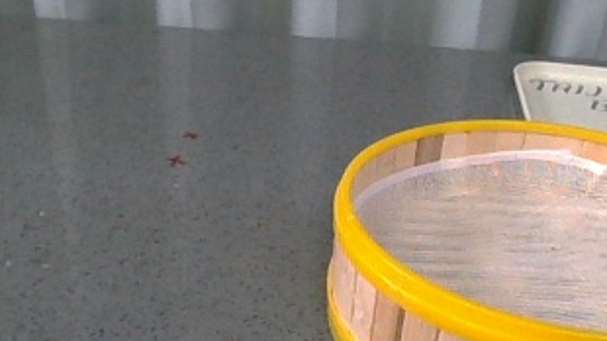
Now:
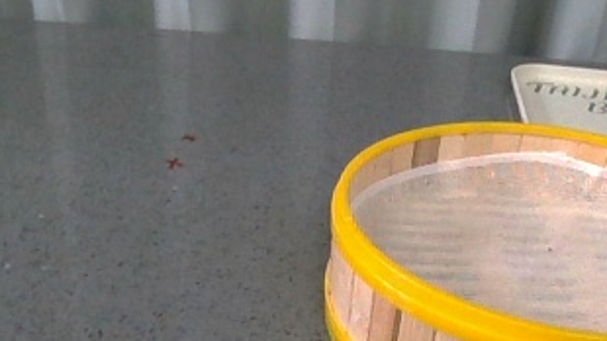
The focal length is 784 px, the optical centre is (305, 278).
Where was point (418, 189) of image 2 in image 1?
[420, 187]
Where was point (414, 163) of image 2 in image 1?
[417, 161]
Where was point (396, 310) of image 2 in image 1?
[399, 309]
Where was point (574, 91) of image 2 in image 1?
[577, 88]
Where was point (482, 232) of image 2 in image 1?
[485, 230]
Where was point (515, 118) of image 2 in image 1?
[518, 116]
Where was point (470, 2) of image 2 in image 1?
[473, 1]
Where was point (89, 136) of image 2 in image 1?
[90, 134]
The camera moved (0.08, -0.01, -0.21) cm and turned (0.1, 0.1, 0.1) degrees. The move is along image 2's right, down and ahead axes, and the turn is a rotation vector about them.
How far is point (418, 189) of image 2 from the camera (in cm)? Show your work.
In image 1: (420, 187)
Lens distortion: small
With the camera's turn undone = (420, 187) rotated by (-0.1, -0.1, -0.1) degrees = (418, 188)
Parallax in y = 188 − 189 = -1 px, too small to triangulate
Depth by eye ≈ 45.8 cm
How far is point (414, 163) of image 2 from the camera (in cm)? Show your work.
In image 1: (417, 161)
Lens distortion: small
With the camera's turn undone = (417, 161) rotated by (-0.1, -0.1, -0.1) degrees = (415, 162)
Parallax in x = 415 − 414 = 1 px, too small to triangulate
Depth by eye ≈ 46.0 cm
